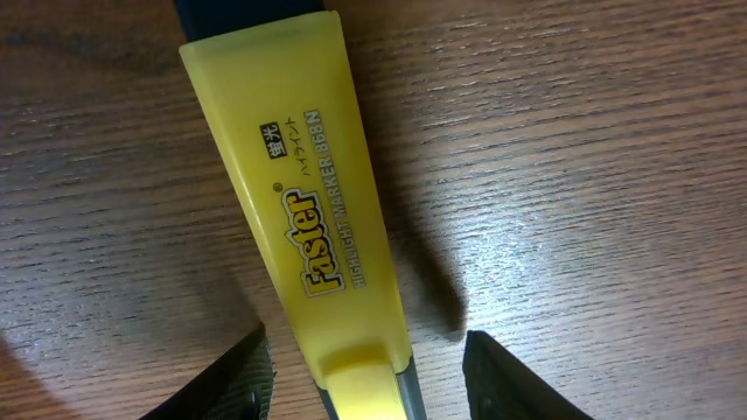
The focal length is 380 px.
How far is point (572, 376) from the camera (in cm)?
11.3
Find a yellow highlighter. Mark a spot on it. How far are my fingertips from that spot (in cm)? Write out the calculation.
Where the fingertips would meet: pixel (369, 347), depth ≈ 9.5 cm
Yellow highlighter: pixel (263, 53), depth ≈ 6.0 cm
Ahead = object depth − fingertip depth = 6.0 − 9.5 = -3.5 cm
Right of the fingertips ≈ -1.7 cm
Down from the fingertips ≈ -6.0 cm
Straight-line distance = √(ahead² + right² + down²) = √((-3.5)² + (-1.7)² + (-6.0)²) = 7.2 cm
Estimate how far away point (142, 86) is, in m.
0.07
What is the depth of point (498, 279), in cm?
9.6
